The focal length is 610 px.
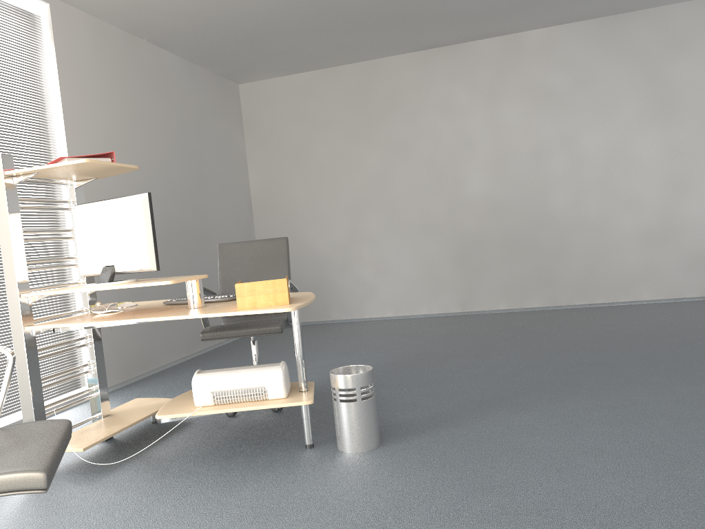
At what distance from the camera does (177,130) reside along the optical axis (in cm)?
603

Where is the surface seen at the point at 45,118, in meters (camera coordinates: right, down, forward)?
(-2.24, -1.07, 4.45)

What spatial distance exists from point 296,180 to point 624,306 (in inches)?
154

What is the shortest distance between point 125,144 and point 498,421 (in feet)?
12.7

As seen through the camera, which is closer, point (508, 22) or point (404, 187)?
point (508, 22)

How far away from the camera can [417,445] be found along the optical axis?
9.37 ft

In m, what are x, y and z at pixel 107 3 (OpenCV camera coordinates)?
(-1.90, -2.02, 4.72)

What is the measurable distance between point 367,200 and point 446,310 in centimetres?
157

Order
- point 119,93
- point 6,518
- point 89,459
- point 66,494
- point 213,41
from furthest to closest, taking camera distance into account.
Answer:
point 213,41 → point 119,93 → point 89,459 → point 66,494 → point 6,518

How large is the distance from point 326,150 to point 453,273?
206 centimetres

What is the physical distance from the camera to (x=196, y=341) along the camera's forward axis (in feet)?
19.8

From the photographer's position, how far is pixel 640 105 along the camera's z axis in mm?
6266

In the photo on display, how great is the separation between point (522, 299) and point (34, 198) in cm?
485

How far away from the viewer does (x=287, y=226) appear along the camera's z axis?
7413mm

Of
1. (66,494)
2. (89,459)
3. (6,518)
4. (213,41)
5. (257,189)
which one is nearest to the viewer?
(6,518)

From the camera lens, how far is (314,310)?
291 inches

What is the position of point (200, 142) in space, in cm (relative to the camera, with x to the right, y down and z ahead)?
(-160, -128, 644)

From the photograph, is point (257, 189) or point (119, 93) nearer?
point (119, 93)

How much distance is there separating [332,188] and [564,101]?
8.93 ft

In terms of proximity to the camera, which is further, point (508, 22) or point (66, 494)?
point (508, 22)

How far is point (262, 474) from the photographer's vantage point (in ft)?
8.84

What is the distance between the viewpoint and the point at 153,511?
242cm

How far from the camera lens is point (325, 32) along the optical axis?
233 inches
